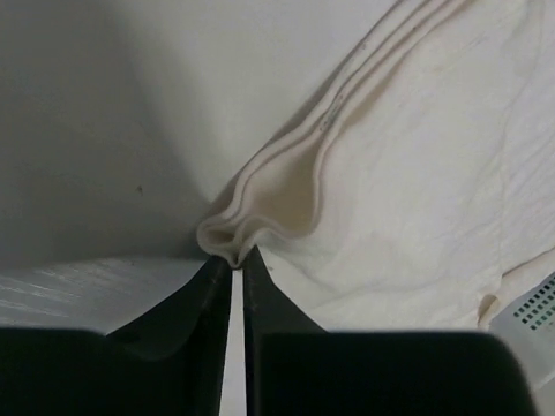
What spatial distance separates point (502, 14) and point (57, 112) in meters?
0.14

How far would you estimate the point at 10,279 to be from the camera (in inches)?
4.05

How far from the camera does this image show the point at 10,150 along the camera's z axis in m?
0.08

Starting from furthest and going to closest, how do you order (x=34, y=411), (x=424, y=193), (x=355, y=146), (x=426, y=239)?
1. (x=426, y=239)
2. (x=424, y=193)
3. (x=355, y=146)
4. (x=34, y=411)

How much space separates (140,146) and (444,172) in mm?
146

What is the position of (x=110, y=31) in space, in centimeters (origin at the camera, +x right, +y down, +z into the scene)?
(-3.1, -3.2, 8.0)

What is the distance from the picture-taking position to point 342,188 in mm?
159

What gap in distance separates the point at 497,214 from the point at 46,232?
263mm

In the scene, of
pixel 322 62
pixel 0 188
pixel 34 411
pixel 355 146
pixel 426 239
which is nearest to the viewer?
pixel 34 411

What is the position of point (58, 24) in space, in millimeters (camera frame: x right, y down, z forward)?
(-37, -31, 74)

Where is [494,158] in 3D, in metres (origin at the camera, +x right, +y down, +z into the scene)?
(0.106, -0.024, 0.225)

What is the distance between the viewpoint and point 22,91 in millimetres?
77

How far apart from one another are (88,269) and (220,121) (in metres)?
0.05

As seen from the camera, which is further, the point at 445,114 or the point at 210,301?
the point at 445,114

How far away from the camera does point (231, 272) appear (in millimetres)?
116

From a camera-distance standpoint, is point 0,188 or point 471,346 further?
point 0,188

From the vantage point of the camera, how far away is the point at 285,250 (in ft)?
0.53

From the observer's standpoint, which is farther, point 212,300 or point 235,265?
point 235,265

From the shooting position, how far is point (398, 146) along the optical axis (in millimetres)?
166

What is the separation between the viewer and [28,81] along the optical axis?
77mm

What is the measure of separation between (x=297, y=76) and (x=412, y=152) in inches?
3.00

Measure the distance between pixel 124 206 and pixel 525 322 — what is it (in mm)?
712

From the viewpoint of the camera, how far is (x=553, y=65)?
7.74 inches
